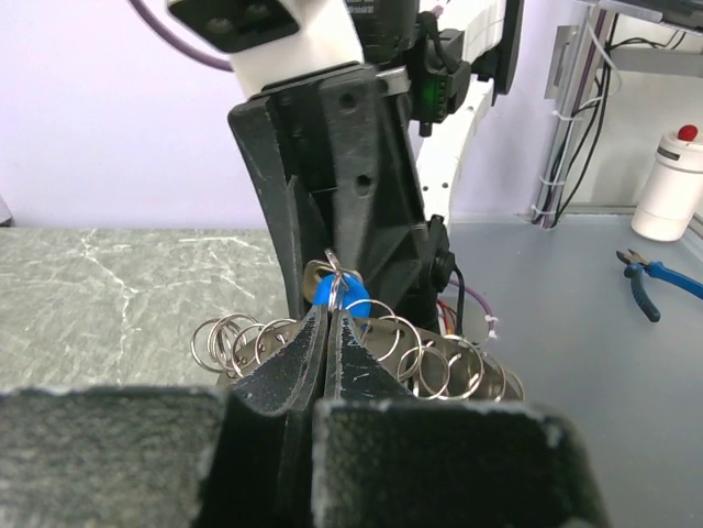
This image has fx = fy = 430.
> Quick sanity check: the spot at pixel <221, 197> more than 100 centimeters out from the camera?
No
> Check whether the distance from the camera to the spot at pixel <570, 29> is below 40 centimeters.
No
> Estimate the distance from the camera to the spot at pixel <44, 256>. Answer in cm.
71.3 centimeters
